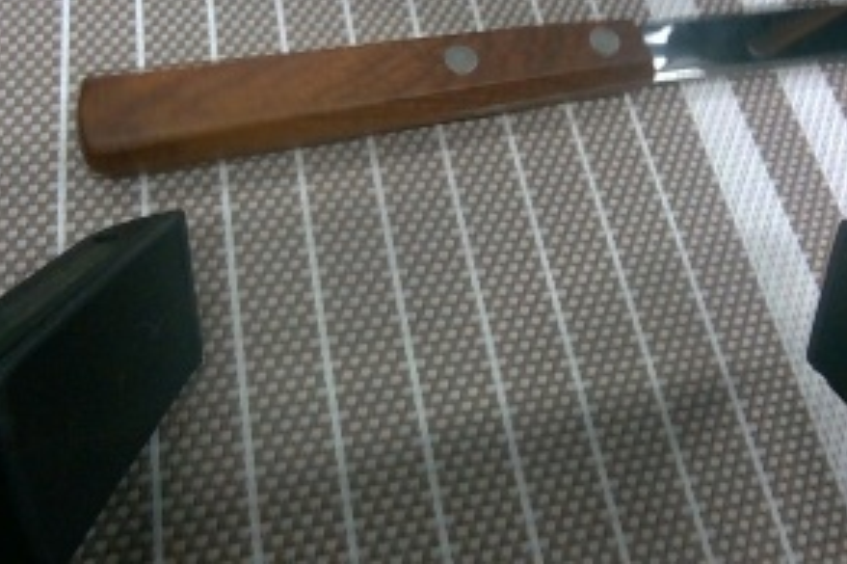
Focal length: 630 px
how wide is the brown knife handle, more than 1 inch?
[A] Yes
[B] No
B
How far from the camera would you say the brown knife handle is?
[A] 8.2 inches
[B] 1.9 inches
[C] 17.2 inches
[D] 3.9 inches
D
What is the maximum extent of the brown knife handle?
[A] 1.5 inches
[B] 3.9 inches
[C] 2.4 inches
B
